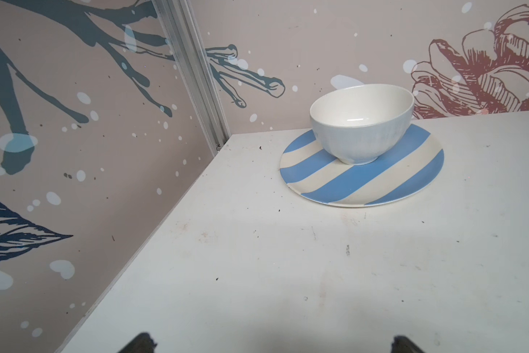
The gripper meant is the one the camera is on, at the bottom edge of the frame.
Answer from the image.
the blue-striped plate located at x=335, y=183 left or right of hand: right
approach-axis distance from the jaw tips to the blue-striped plate located at x=335, y=183: 8 inches
